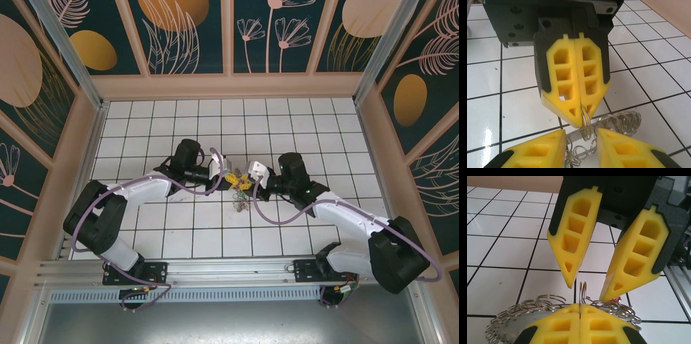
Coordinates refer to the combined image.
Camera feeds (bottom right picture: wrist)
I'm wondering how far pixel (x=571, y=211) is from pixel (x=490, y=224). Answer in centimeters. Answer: Approximately 38.9 centimeters.
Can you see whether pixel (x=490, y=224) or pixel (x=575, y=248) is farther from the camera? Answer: It would be pixel (x=490, y=224).
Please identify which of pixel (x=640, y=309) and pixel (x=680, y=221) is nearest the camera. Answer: Pixel (x=680, y=221), by the look of it.
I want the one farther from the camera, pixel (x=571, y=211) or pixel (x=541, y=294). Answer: Pixel (x=541, y=294) is deeper.
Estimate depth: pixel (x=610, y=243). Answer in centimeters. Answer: Pixel (x=610, y=243) sits about 36.4 centimeters away.
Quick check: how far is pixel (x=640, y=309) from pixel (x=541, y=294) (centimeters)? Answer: Around 18.0 centimeters, point to point.
